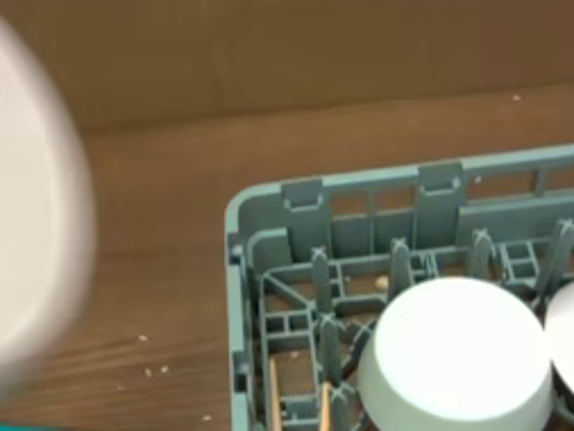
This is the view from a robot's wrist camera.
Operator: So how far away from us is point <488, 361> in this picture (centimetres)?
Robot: 43.7 centimetres
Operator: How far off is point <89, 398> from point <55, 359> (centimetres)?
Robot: 5.0 centimetres
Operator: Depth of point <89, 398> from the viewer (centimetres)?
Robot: 54.8 centimetres
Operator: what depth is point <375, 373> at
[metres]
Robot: 0.452 metres
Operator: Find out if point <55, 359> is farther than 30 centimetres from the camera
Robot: yep
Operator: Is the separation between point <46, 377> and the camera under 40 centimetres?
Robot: nope
